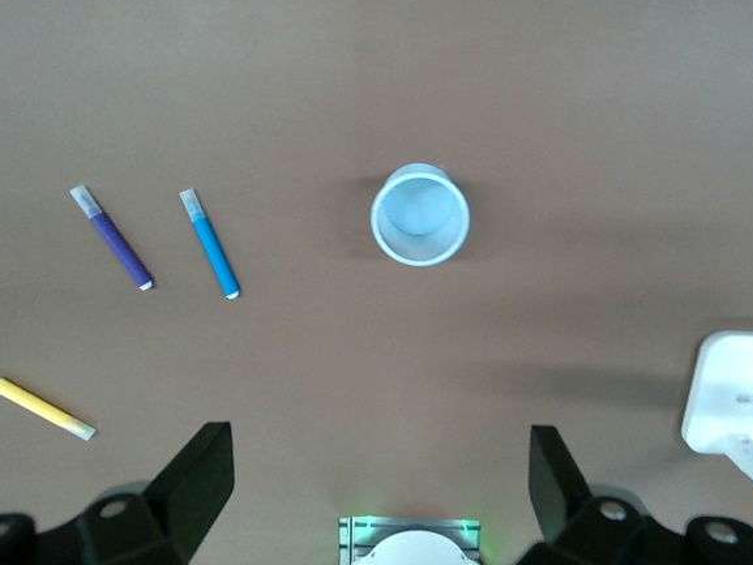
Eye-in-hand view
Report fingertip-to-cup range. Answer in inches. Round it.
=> 16 in
